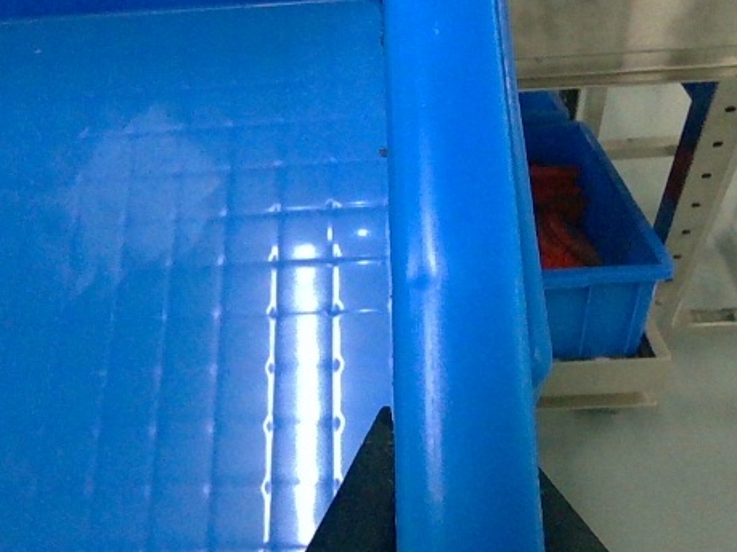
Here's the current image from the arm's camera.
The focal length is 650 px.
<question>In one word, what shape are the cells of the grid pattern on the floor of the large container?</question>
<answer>Square</answer>
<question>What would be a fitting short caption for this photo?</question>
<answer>Looking down into a blue bin</answer>
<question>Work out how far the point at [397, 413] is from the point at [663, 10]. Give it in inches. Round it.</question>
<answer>24 in.</answer>
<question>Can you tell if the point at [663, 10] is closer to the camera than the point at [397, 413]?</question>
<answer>No.</answer>
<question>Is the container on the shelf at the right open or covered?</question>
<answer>Open at the top</answer>
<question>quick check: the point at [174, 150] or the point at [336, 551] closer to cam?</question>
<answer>The point at [336, 551].</answer>
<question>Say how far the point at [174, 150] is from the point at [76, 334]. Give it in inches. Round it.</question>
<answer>3 in.</answer>
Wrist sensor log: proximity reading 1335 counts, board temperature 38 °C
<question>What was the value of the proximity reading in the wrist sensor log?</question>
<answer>The proximity reading was 1335 counts.</answer>
